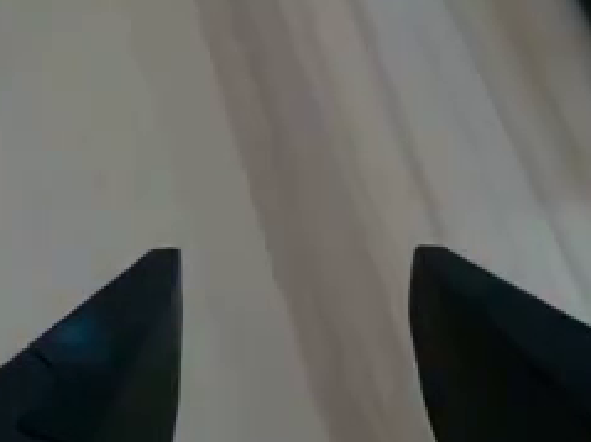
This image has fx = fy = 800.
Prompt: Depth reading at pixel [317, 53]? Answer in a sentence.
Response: The photo places pixel [317, 53] at a depth of 0.229 m.

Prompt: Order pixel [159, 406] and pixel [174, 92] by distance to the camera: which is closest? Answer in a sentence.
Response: Of the two, pixel [159, 406] and pixel [174, 92], the one nearest the camera is pixel [159, 406].

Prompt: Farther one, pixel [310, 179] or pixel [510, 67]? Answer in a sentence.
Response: Of pixel [310, 179] and pixel [510, 67], the more remote from the camera is pixel [510, 67].

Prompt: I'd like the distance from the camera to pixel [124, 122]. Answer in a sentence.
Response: The camera depth at pixel [124, 122] is 0.199 m.

